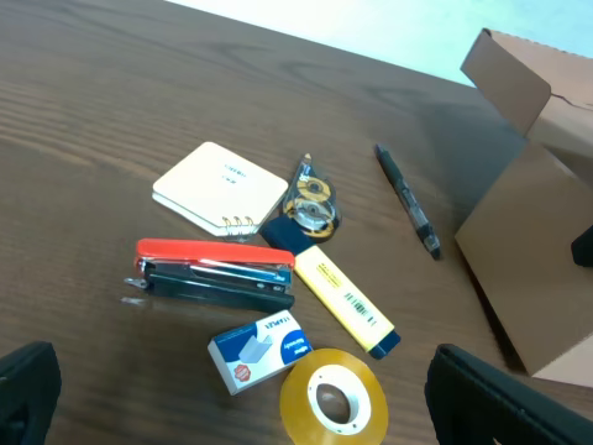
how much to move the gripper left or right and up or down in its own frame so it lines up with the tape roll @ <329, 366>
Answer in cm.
right by 5.0 centimeters; down by 9.6 centimeters
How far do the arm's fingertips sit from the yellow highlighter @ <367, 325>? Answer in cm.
17.7 centimeters
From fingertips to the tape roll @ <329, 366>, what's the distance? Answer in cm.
14.3 centimeters
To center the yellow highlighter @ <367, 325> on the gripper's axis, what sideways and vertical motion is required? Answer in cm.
right by 8.0 centimeters; down by 9.6 centimeters
